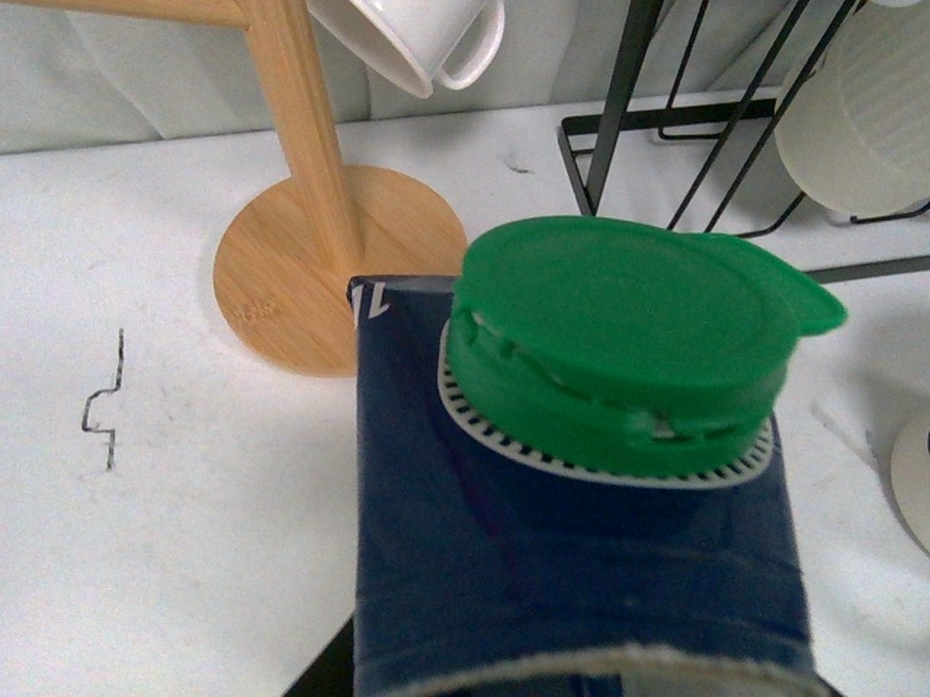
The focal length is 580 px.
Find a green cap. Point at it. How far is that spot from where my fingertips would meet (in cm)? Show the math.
Where the fingertips would meet: at (515, 479), depth ≈ 10.2 cm
Green cap: at (627, 328), depth ≈ 6.0 cm
Ahead = object depth − fingertip depth = 6.0 − 10.2 = -4.2 cm
Right of the fingertips ≈ 0.8 cm
Down from the fingertips ≈ -2.4 cm
Total distance = √(ahead² + right² + down²) = √((-4.2)² + 0.8² + (-2.4)²) = 4.9 cm
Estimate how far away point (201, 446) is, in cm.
25.6
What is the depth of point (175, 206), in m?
0.32
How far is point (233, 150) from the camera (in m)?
0.34
